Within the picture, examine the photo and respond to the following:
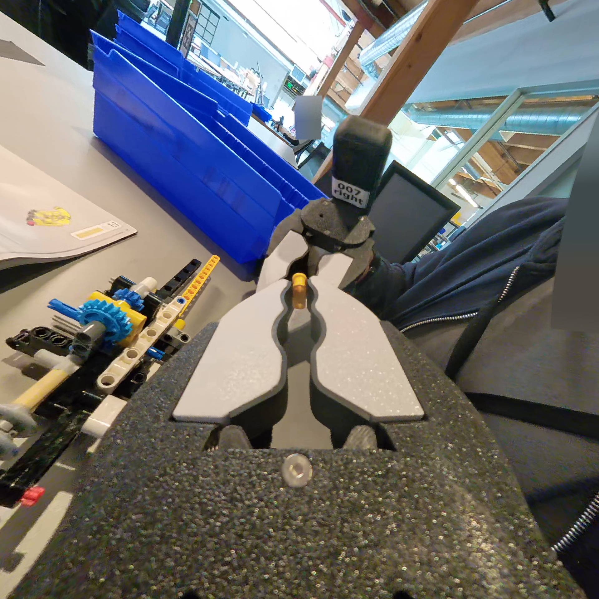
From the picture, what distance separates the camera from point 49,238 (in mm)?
180

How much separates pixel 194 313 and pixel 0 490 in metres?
0.150

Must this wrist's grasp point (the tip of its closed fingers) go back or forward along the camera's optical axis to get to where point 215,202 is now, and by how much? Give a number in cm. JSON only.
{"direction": "forward", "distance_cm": 14.8}

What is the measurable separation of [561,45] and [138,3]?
3.193m

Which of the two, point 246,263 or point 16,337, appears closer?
point 16,337

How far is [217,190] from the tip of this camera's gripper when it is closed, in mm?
203

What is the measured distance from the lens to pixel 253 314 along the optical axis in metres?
0.100

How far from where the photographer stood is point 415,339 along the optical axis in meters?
0.322

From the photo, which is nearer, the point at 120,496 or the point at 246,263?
the point at 120,496

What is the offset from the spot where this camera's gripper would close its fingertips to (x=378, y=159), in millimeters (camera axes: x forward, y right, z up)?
(50, 62, 99)

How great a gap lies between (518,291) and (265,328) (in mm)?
284

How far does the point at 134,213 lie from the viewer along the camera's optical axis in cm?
26.4

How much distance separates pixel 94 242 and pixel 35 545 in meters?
0.189

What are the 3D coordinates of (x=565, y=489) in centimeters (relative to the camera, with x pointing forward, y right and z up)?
(16.7, 17.7, -12.6)

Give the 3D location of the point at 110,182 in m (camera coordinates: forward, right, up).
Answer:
(0.278, -0.209, 0.129)

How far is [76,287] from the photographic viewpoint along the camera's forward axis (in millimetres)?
171

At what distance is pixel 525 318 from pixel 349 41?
20.961 feet

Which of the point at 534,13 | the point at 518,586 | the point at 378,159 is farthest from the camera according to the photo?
the point at 534,13

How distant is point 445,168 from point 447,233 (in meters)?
1.179

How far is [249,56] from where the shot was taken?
4.744 meters

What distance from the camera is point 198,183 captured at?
0.292 metres

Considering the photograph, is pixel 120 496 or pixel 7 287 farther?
pixel 7 287

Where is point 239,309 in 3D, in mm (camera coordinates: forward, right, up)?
(103, -25, -4)

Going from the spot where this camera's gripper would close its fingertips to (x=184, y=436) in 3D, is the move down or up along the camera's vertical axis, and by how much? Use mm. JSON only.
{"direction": "down", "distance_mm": 42}

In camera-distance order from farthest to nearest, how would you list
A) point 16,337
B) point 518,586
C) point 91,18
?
point 91,18
point 16,337
point 518,586

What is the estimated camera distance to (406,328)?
34.1 cm

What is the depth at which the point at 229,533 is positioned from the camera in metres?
0.042
